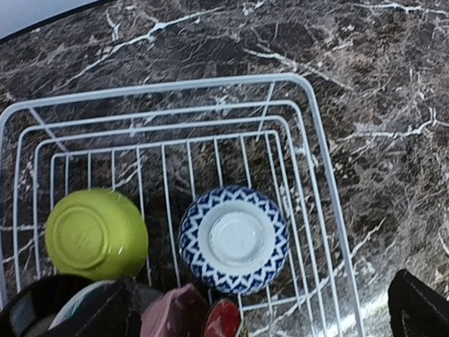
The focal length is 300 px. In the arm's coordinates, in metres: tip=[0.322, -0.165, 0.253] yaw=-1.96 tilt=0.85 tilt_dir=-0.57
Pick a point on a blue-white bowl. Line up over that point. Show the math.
Blue-white bowl: at (233, 238)
Where the gripper would land: (228, 272)
Gap right in the picture: about 0.004 m
Gap up in the picture: about 0.031 m
Picture right, in the arm's axes = (cos(yaw), sin(yaw)) = (cos(-1.96), sin(-1.96)) = (-0.379, -0.925)
Picture up, in the arm's axes = (-sin(yaw), cos(yaw)) = (0.925, -0.379)
Move = gap right * picture right + gap up * picture up = 0.004 * (-0.379, -0.925) + 0.031 * (0.925, -0.379) = (0.027, -0.015) m
Goal = tip + move = (0.322, -0.165) + (0.027, -0.015) = (0.349, -0.180) m
Distance to move = sqrt(0.027^2 + (-0.015)^2) = 0.031 m
Lined up already (within 0.02 m)? 0.031 >= 0.02, so no
